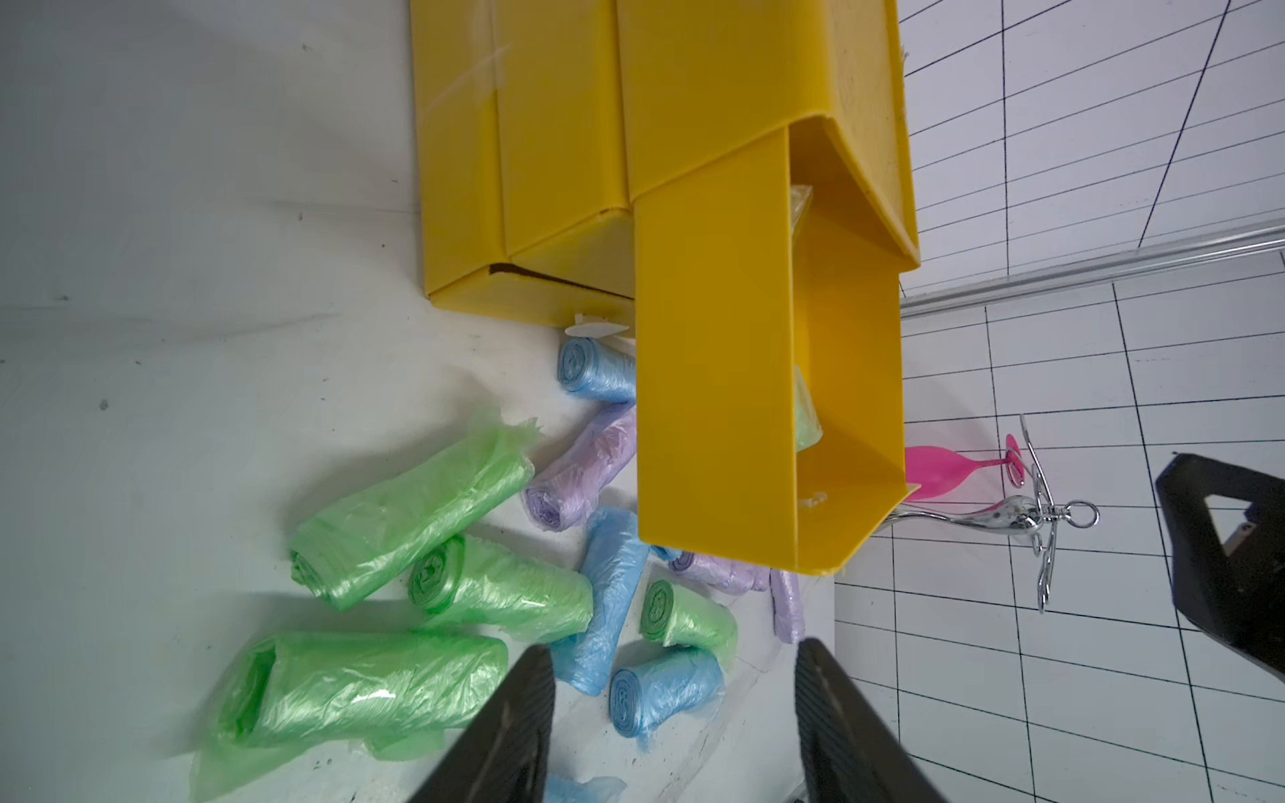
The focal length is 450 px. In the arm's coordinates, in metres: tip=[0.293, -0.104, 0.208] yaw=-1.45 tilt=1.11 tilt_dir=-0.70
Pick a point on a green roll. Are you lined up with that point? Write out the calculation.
Green roll: at (475, 583)
Spot straight below the gripper: (340, 581)
Offset right in the image ~ 0.058 m
Offset up in the image ~ -0.009 m
Image right, in the arm's axes = (cos(yaw), sin(yaw)) = (cos(-1.45), sin(-1.45)) = (0.121, -0.993)
Image up, in the arm's axes = (-sin(yaw), cos(yaw)) = (0.993, 0.121)
Move = offset right * image right + offset up * image up = 0.058 * (0.121, -0.993) + (-0.009) * (0.993, 0.121) = (-0.002, -0.059) m
New position = tip + move = (0.293, -0.104) + (-0.002, -0.059) = (0.291, -0.163) m
Distance to move = sqrt((-0.002)**2 + (-0.059)**2) = 0.059 m
Lined up (within 0.02 m)? 0.059 >= 0.02, so no
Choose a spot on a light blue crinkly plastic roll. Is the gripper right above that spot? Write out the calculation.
Light blue crinkly plastic roll: at (666, 687)
Spot straight below the gripper: (340, 581)
Offset right in the image ~ 0.228 m
Offset up in the image ~ -0.103 m
Image right, in the arm's axes = (cos(yaw), sin(yaw)) = (cos(-1.45), sin(-1.45)) = (0.121, -0.993)
Image up, in the arm's axes = (-sin(yaw), cos(yaw)) = (0.993, 0.121)
Move = offset right * image right + offset up * image up = 0.228 * (0.121, -0.993) + (-0.103) * (0.993, 0.121) = (-0.075, -0.239) m
New position = tip + move = (0.293, -0.104) + (-0.075, -0.239) = (0.218, -0.343) m
Distance to move = sqrt((-0.075)**2 + (-0.239)**2) = 0.250 m
Lined up (within 0.02 m)? 0.250 >= 0.02, so no
